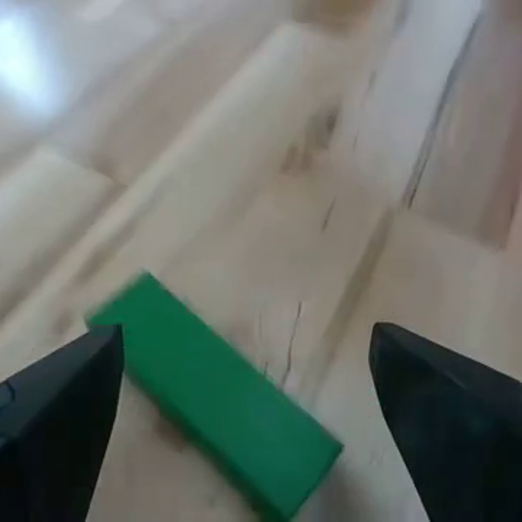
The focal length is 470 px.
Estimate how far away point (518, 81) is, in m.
0.225
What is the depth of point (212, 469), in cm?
12.5
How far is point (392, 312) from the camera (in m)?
0.153
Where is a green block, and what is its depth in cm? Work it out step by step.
Pixel: (213, 395)
Edges: (116, 296), (312, 491)
Span in the image = sqrt((312 - 116)**2 + (491 - 296)**2) = 276 px
Real span ~ 7.4 cm
Depth = focal length * real span / span in the image = 470 * 7.4 / 276 = 12.6 cm
